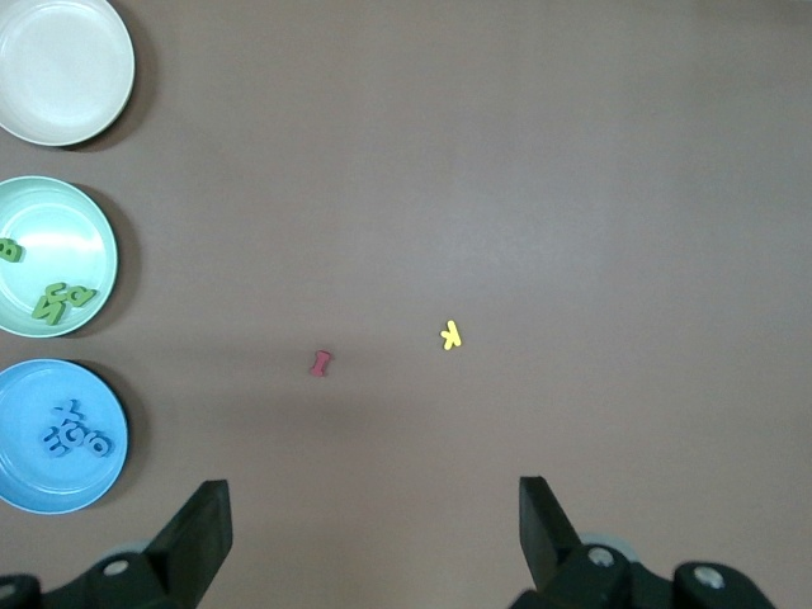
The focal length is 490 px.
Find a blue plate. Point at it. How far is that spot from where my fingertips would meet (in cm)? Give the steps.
Where the fingertips would meet: pixel (376, 485), depth ~ 16.4 cm
Blue plate: pixel (64, 424), depth ~ 62.7 cm
Forward = object depth - fingertip depth = 62.7 - 16.4 = 46.3 cm
Right of the fingertips ~ -43.3 cm
Down from the fingertips ~ 9.2 cm
Total distance = sqrt(forward**2 + right**2 + down**2) = sqrt(46.3**2 + (-43.3)**2 + 9.2**2) = 64.1 cm
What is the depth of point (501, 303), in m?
0.621
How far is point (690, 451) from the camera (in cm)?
62.7
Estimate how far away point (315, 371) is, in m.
0.622
